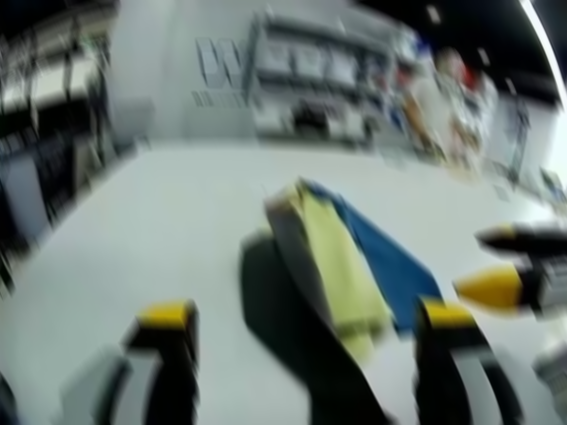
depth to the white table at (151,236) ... 0.333 m
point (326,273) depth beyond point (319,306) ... 0.048 m
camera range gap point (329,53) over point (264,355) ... 2.205 m
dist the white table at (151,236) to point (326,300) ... 0.283 m
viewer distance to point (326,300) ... 0.224 m
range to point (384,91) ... 2.172 m
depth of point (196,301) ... 0.238 m
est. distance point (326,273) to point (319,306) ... 0.054 m
